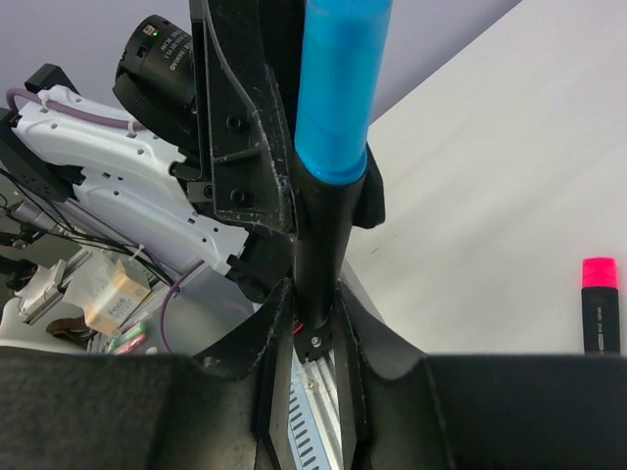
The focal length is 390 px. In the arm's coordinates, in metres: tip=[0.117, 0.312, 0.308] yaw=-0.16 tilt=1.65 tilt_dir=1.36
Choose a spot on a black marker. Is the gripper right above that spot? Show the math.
Black marker: at (600, 279)
Going straight down, the gripper lands at: (509, 468)
Gap right in the image ≈ 0.133 m
Gap up in the image ≈ 0.132 m
Image right, in the arm's axes = (cos(yaw), sin(yaw)) = (cos(-0.16), sin(-0.16)) = (0.987, -0.159)
Image up, in the arm's axes = (-sin(yaw), cos(yaw)) = (0.159, 0.987)
Move = gap right · image right + gap up · image up = 0.133 · (0.987, -0.159) + 0.132 · (0.159, 0.987) = (0.152, 0.109) m
Target = tip + move = (0.117, 0.312) + (0.152, 0.109) = (0.269, 0.421) m
Length of the move = √(0.152² + 0.109²) = 0.187 m
Lined up (within 0.02 m)? 0.187 ≥ 0.02, so no
